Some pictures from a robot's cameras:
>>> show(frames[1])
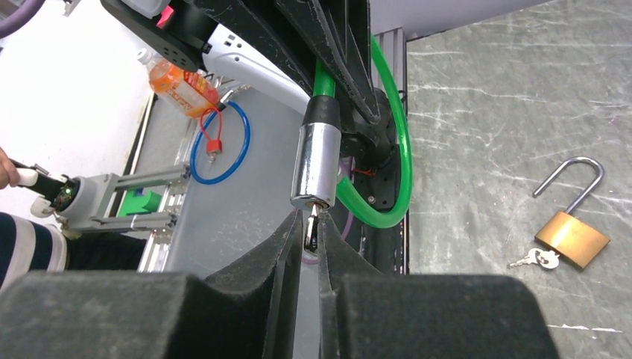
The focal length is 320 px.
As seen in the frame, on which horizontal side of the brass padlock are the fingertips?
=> left
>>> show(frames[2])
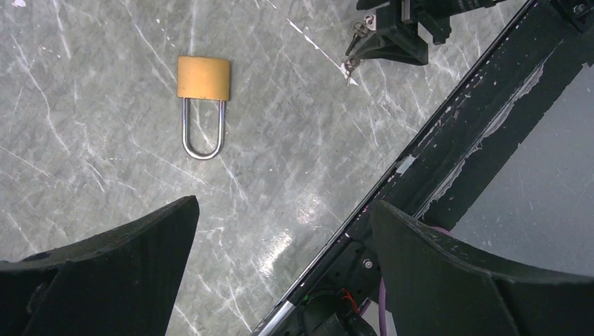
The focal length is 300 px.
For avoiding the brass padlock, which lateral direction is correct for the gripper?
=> right
